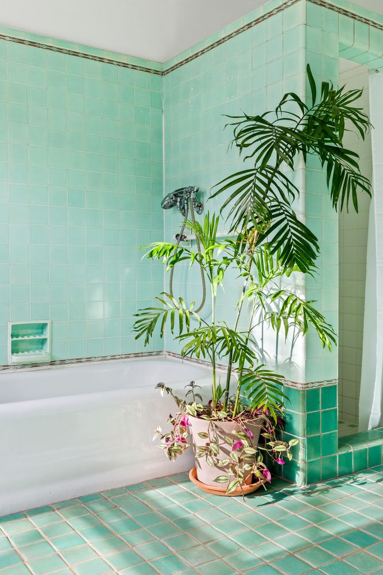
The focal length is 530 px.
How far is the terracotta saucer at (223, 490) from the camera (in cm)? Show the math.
Edges: (189, 472), (260, 487)
Real size ≈ 32.9 cm
Apparent size = √((260 - 189)² + (487 - 472)²) = 73 px
Distance from the camera = focal length · real size / apparent size = 530 · 32.9 / 73 = 238.9 cm
